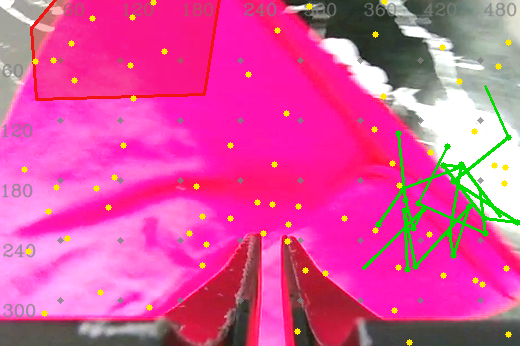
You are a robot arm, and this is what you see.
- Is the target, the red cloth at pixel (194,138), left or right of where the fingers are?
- left
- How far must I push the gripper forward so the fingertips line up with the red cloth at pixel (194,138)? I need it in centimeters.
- 6.2cm
